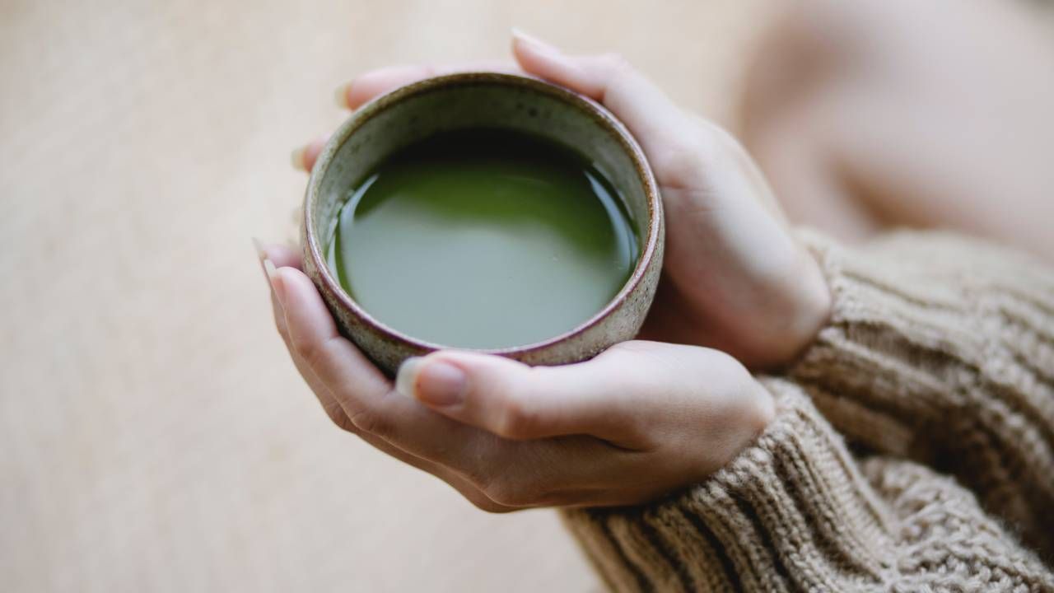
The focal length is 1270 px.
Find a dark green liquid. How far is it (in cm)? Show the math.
Location: (482, 240)
Opposite edges: (331, 244), (635, 237)
Apparent size = √((635 − 331)² + (244 − 237)²) = 304 px
Physical size ≈ 9.2 cm
Distance from the camera = focal length × physical size / apparent size = 1270 × 9.2 / 304 = 38.4 cm
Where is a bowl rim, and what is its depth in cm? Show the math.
Location: (470, 81)
Opposite edges: (305, 198), (659, 198)
Apparent size = 659 − 305 = 354 px
Physical size ≈ 10.1 cm
Distance from the camera = focal length × physical size / apparent size = 1270 × 10.1 / 354 = 36.2 cm
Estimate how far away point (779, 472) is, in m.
0.387
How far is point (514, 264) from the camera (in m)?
0.376
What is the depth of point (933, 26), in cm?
49.6
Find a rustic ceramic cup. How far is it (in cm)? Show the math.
Location: (485, 111)
Opposite edges: (311, 177), (662, 215)
Apparent size = √((662 − 311)² + (215 − 177)²) = 353 px
Physical size ≈ 10.4 cm
Distance from the camera = focal length × physical size / apparent size = 1270 × 10.4 / 353 = 37.4 cm
